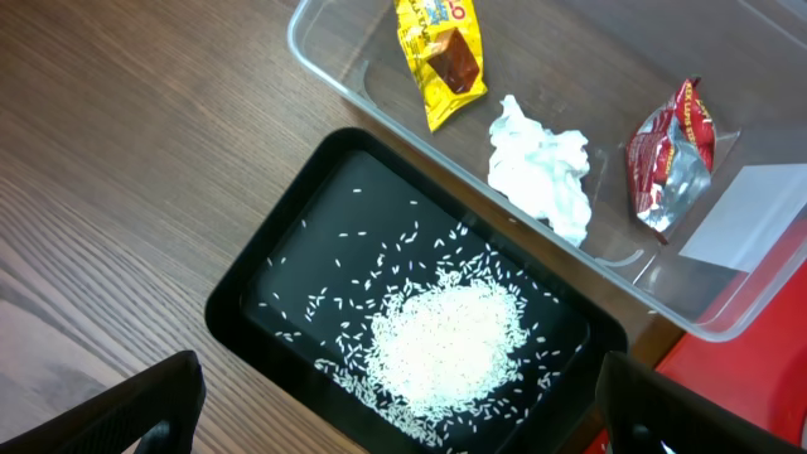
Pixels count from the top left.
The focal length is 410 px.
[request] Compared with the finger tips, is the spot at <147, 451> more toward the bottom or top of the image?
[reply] Bottom
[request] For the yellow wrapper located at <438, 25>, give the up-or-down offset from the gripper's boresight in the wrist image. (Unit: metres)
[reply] 0.074m up
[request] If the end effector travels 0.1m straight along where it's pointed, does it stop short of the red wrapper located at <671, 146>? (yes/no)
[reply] Yes
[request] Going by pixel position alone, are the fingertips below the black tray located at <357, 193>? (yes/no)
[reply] Yes
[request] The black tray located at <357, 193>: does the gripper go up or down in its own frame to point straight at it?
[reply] Down
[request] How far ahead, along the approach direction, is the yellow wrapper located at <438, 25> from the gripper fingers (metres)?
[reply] Around 0.233m
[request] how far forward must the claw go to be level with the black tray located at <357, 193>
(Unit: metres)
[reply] Around 0.238m
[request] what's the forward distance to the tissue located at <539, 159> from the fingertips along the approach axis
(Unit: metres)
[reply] Around 0.217m
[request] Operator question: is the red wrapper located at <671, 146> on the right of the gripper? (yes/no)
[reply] Yes
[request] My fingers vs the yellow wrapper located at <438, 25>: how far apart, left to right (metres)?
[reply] 0.022m right
